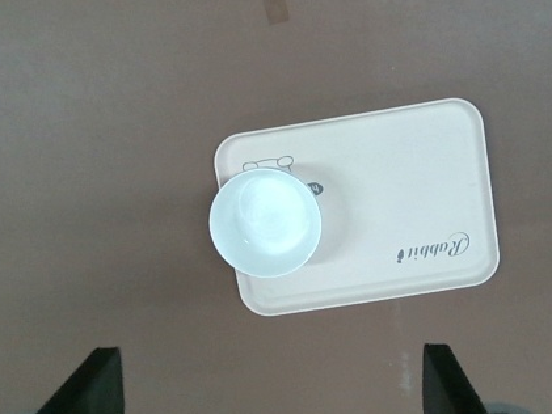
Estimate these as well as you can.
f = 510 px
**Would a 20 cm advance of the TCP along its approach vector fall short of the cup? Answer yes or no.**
Yes.

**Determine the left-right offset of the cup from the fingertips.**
3.9 cm left.

